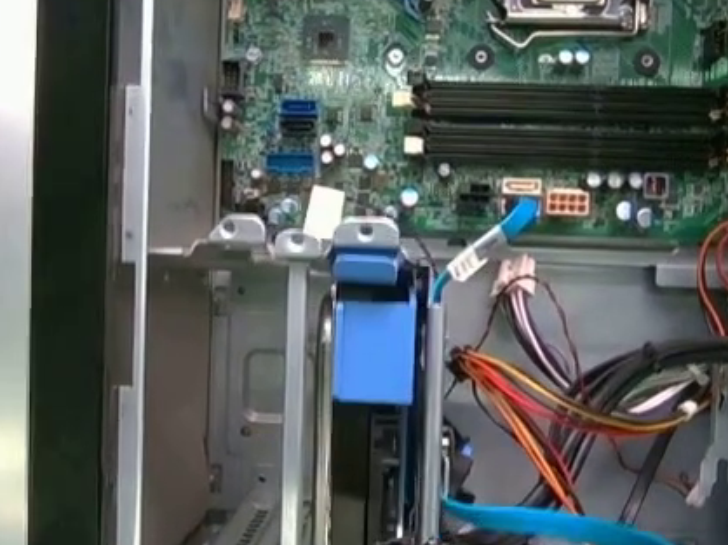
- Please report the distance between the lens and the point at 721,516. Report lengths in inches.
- 12.8 in
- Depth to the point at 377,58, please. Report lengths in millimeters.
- 329 mm
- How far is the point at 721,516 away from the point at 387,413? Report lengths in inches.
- 9.1 in
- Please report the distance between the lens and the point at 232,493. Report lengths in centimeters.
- 33.6 cm
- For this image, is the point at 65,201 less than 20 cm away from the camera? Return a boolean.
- true
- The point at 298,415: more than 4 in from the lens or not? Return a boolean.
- true
